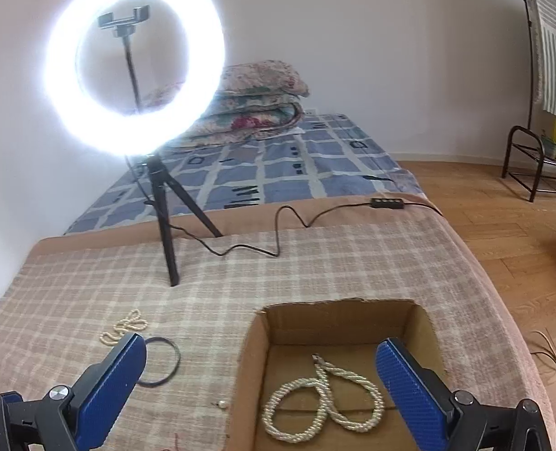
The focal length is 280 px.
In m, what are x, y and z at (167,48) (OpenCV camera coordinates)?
(-0.595, -1.025, 1.254)

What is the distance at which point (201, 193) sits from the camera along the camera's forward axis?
0.717m

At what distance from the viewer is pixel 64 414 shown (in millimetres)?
45

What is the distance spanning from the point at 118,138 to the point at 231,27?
1.318 meters

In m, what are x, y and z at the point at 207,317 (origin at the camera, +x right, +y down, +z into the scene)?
(-0.092, 0.119, 0.342)

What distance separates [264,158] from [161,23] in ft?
3.744

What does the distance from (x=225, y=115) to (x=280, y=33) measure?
2.235 feet

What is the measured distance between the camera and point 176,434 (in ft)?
0.667

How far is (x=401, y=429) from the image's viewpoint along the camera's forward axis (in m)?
0.187

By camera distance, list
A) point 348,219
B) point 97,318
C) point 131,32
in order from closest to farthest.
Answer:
point 131,32, point 97,318, point 348,219

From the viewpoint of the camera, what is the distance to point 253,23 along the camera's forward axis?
1229 mm

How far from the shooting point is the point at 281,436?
195mm

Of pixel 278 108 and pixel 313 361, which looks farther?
pixel 278 108

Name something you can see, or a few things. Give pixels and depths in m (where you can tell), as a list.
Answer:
- small pearl strand (125, 327)
- shallow cardboard box (243, 392): 0.201 m
- black tripod (166, 229): 0.404 m
- twisted pearl necklace (324, 401)
- black ring bangle (166, 363)

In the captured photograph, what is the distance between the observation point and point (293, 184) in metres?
0.692

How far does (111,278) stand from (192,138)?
802 millimetres

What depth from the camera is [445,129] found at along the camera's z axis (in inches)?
58.72
